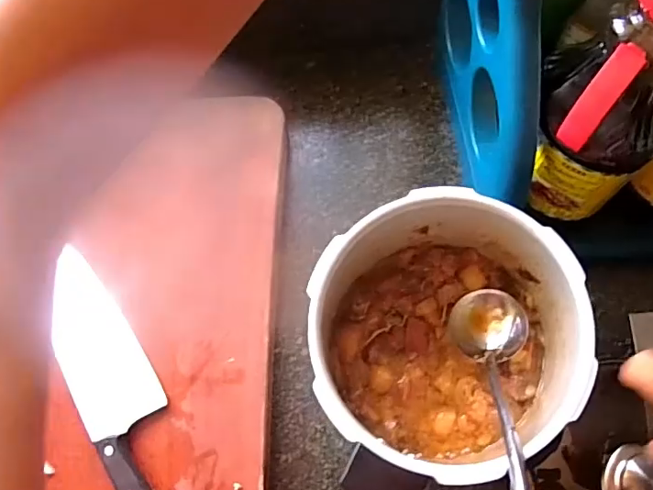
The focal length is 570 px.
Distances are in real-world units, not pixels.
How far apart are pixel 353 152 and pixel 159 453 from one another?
29.8 cm

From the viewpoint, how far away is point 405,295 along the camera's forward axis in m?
0.408

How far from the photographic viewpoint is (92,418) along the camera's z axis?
385 millimetres

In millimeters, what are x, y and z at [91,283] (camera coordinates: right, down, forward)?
(-193, 24, 434)

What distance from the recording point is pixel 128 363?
406 millimetres

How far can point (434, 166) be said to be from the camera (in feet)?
1.611

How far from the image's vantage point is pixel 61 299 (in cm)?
42.6

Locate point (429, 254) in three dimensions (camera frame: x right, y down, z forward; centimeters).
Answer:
(7.7, 0.7, 42.0)

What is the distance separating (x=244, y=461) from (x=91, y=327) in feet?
0.531

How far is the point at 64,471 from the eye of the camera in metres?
0.386

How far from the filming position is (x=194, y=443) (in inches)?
15.40

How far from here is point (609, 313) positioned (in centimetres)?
43.4

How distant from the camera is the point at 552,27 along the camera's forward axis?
1.230ft

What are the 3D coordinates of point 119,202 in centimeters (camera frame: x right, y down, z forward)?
(-17.5, -4.1, 45.6)
